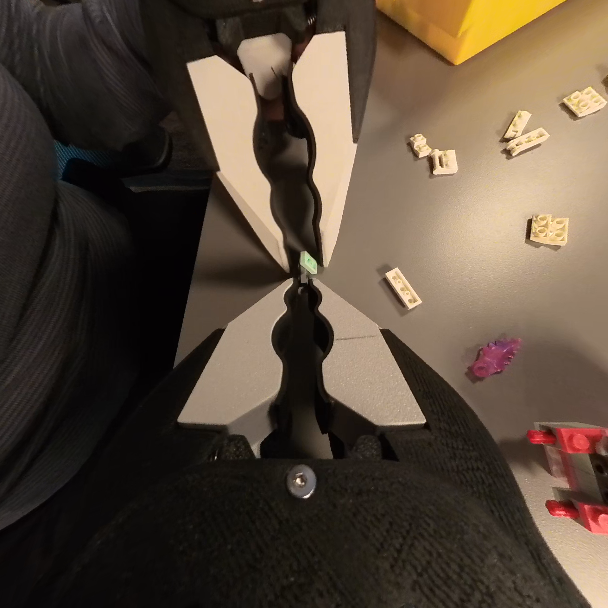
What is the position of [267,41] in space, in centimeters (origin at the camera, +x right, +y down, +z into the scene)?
(-1.7, -12.4, 12.0)

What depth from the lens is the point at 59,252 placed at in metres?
0.183

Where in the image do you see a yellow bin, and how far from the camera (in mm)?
(460, 29), 156 mm

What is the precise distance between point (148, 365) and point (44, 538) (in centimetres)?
16.4

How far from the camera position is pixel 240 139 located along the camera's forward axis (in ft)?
0.384

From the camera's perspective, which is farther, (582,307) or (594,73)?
(594,73)

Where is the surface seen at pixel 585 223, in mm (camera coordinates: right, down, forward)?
(158, -46, 144)

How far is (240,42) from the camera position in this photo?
0.112 metres

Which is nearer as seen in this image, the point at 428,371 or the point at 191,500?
the point at 191,500

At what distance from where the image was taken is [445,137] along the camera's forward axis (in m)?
0.173

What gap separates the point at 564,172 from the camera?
0.506ft

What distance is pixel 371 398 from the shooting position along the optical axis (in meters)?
0.071

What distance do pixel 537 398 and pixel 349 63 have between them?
0.577ft

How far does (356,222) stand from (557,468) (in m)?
0.153

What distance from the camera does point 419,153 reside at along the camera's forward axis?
16.8 cm

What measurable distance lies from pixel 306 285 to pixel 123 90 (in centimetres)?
22.4

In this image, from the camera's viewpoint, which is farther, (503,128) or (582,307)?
(503,128)

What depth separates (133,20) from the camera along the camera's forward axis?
0.554 ft
